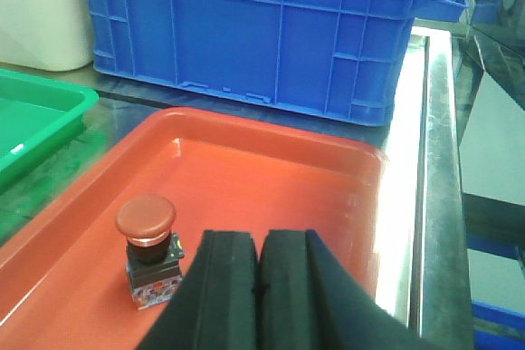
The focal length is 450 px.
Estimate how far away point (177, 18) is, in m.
0.55
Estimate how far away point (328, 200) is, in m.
0.42
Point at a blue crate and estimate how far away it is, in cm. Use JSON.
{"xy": [303, 45], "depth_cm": 51.2}
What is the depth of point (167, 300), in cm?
31.7
